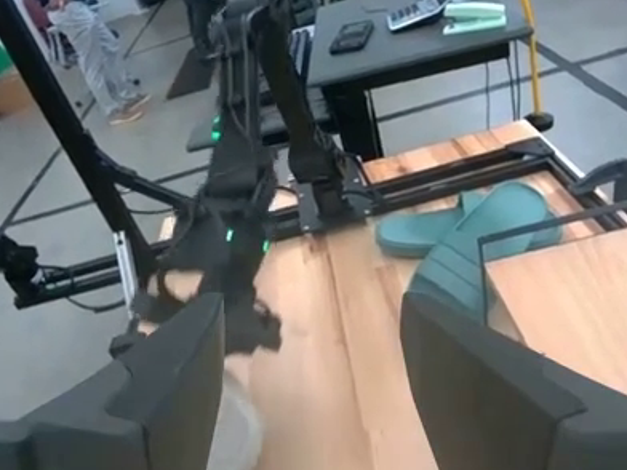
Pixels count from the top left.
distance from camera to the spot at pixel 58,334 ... 90.5 in
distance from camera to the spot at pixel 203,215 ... 19.7 in
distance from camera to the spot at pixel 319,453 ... 23.3 in
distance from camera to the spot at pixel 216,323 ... 3.7 in
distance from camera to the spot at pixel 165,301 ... 20.4 in
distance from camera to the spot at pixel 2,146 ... 182.4 in
